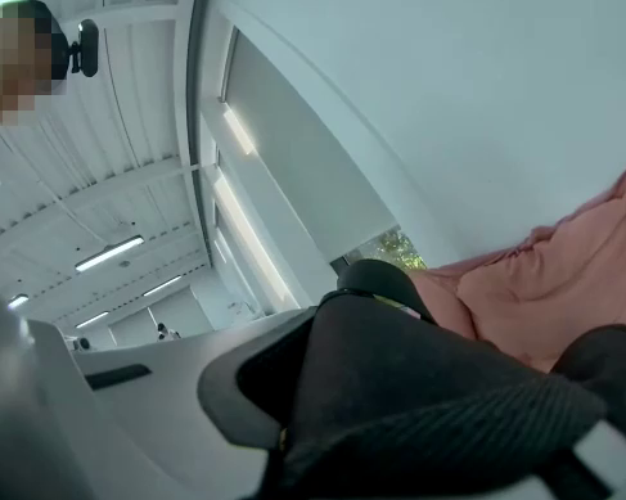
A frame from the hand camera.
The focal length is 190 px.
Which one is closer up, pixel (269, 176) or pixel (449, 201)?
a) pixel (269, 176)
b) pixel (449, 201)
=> b) pixel (449, 201)
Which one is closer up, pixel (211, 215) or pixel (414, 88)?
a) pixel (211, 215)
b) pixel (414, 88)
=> b) pixel (414, 88)
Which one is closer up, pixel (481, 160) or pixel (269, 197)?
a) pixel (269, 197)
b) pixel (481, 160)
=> b) pixel (481, 160)
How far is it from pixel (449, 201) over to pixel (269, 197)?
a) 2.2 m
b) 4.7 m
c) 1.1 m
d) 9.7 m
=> c) 1.1 m
